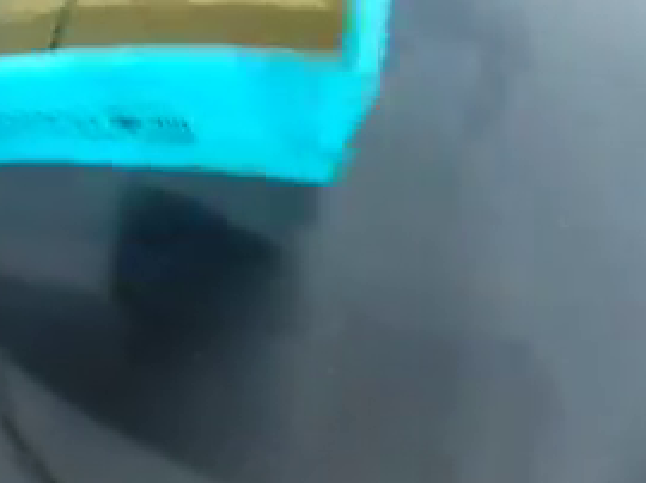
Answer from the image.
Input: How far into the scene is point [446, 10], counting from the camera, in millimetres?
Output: 355 millimetres
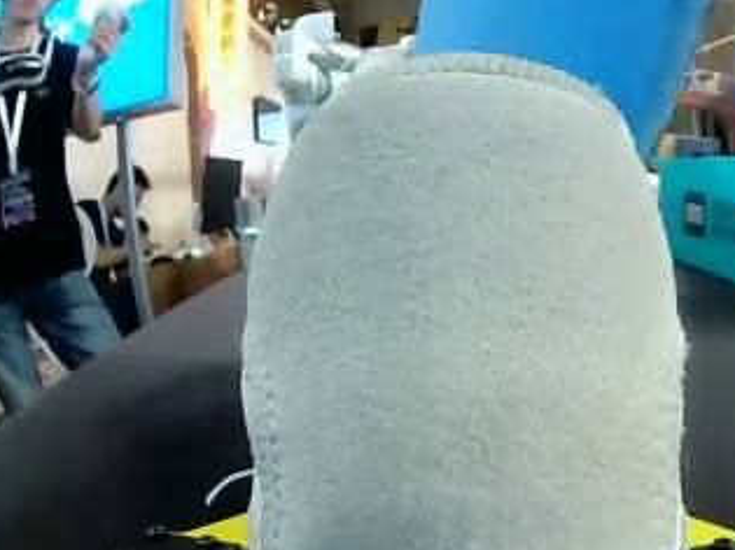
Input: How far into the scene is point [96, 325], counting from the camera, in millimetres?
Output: 1065 millimetres
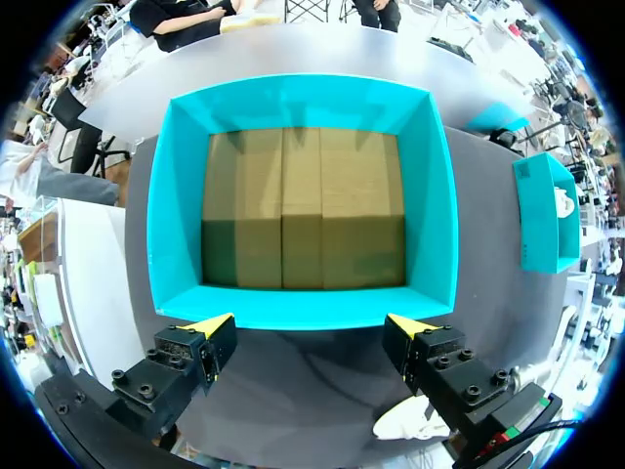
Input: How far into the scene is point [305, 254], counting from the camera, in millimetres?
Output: 331 millimetres
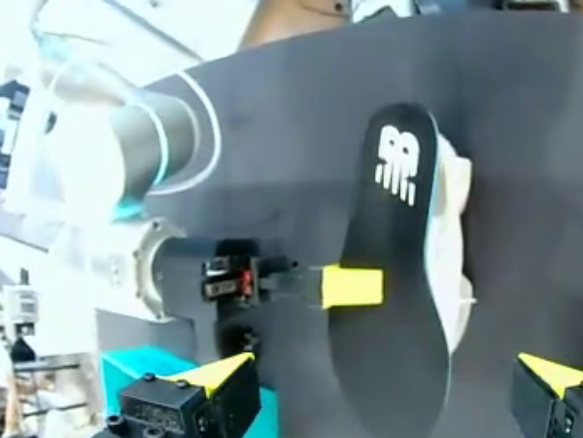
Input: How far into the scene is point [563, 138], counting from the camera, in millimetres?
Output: 364 millimetres
